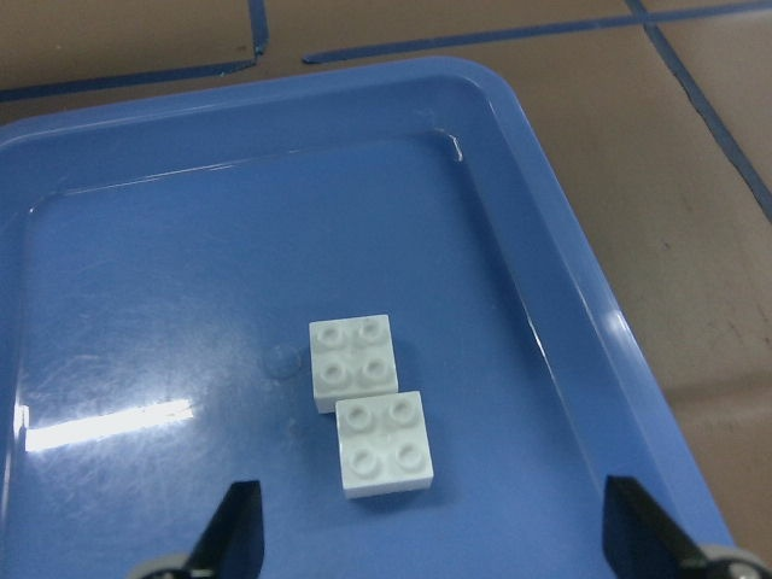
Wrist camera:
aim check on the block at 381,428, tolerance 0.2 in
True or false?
False.
